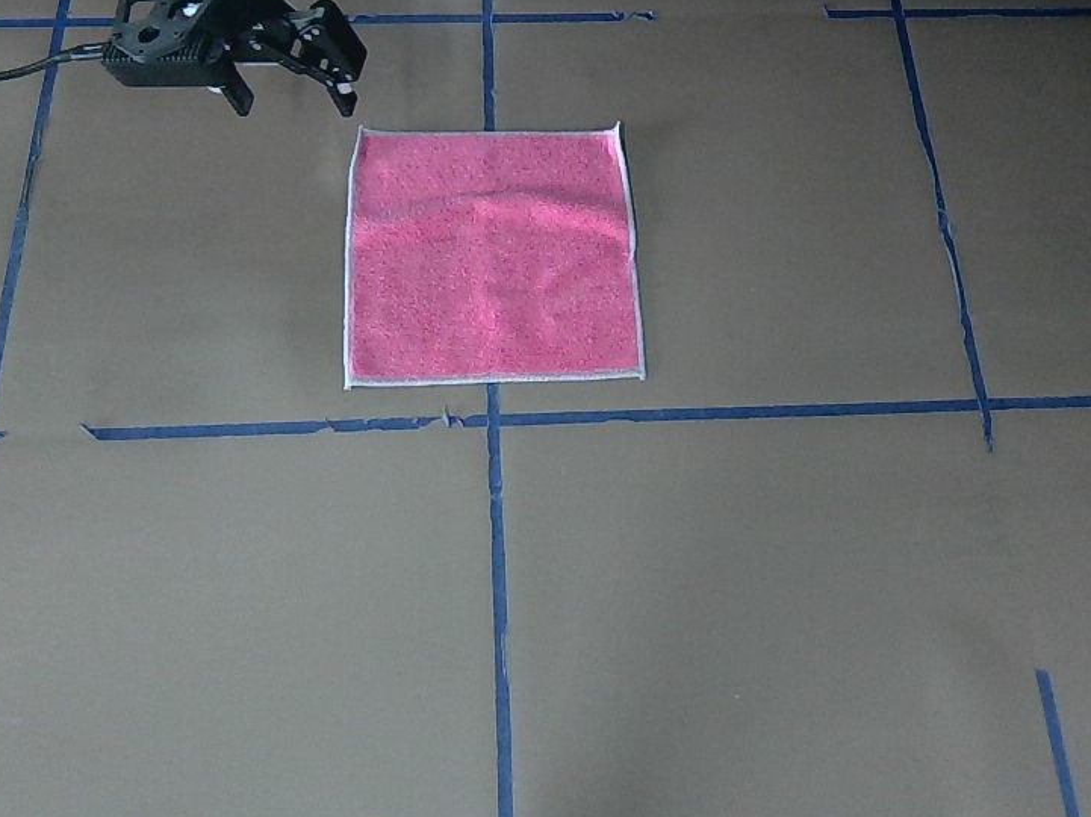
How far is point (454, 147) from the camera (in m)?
0.929
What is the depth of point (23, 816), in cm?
70.6
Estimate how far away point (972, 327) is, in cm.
88.6
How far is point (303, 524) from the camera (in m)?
0.792
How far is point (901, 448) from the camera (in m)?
0.841
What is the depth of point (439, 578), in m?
0.782
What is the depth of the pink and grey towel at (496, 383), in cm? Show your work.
Physical size ≈ 24.3 cm
Endpoints: (347, 389), (646, 377)
Size in the image = sqrt((646 - 347)^2 + (389 - 377)^2) = 299 px
Focal length ≈ 1040 px
Depth = focal length * physical size / size in the image = 1040 * 24.3 / 299 = 84.5 cm
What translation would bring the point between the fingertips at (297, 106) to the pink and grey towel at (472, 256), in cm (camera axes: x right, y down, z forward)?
13.7, 11.9, 4.6
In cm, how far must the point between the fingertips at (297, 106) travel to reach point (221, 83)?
6.1
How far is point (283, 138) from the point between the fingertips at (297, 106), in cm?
9.9
